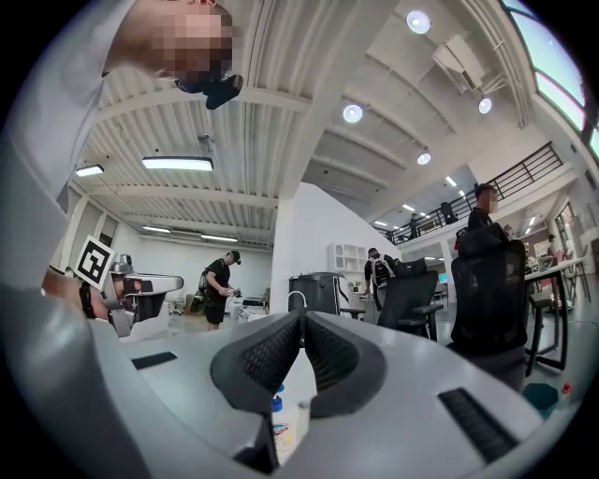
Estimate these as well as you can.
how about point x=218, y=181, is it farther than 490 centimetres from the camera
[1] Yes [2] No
[2] No

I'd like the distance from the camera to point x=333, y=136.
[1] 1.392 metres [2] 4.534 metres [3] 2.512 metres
[2] 4.534 metres

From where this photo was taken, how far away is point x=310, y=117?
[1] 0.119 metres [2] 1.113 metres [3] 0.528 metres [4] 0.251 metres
[2] 1.113 metres

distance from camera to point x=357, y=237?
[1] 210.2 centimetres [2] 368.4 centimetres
[2] 368.4 centimetres

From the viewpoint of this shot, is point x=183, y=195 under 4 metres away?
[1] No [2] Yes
[2] Yes

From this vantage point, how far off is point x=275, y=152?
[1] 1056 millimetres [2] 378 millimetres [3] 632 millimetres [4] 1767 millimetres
[4] 1767 millimetres

